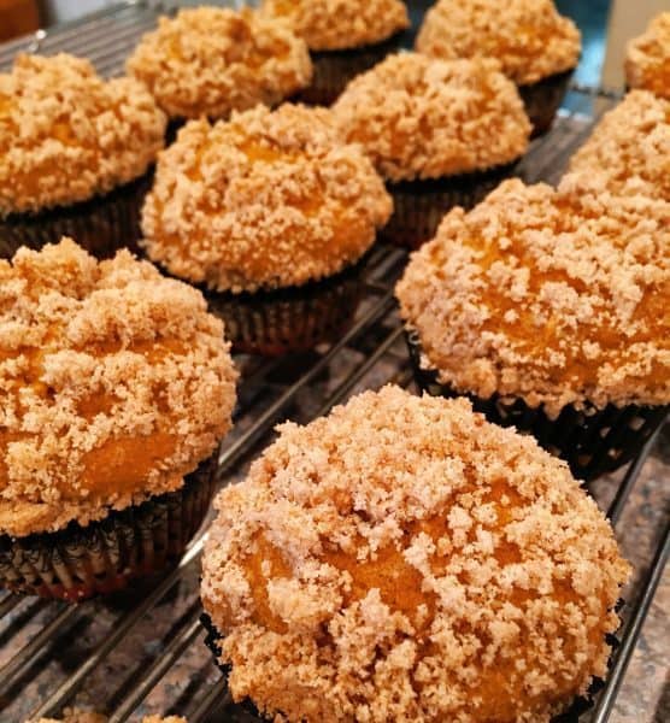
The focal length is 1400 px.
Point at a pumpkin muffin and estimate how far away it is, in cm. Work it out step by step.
Pixel: (221, 63)
Endpoints: (127, 63), (307, 60)
Size in pixels = √((307 - 127)² + (63 - 60)²) = 180 px
Physical size ≈ 6.8 cm
Depth = focal length × physical size / size in pixels = 1400 × 6.8 / 180 = 52.9 cm
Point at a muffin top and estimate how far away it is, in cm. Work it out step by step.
Pixel: (548, 297)
Endpoints: (397, 294), (666, 297)
Size in pixels = √((666 - 397)² + (297 - 294)²) = 269 px
Physical size ≈ 7.1 cm
Depth = focal length × physical size / size in pixels = 1400 × 7.1 / 269 = 37.0 cm
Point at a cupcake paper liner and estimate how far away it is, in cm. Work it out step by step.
Pixel: (568, 430)
Endpoints: (416, 377), (640, 447)
Size in pixels = √((640 - 416)² + (447 - 377)²) = 235 px
Physical size ≈ 6.2 cm
Depth = focal length × physical size / size in pixels = 1400 × 6.2 / 235 = 36.9 cm
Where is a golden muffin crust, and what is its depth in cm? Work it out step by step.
Pixel: (411, 571)
Endpoints: (205, 557), (621, 582)
Size in pixels = √((621 - 205)² + (582 - 557)²) = 417 px
Physical size ≈ 9.0 cm
Depth = focal length × physical size / size in pixels = 1400 × 9.0 / 417 = 30.2 cm
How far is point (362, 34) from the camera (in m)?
0.594
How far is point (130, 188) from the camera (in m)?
0.480
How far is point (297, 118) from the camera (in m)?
0.435
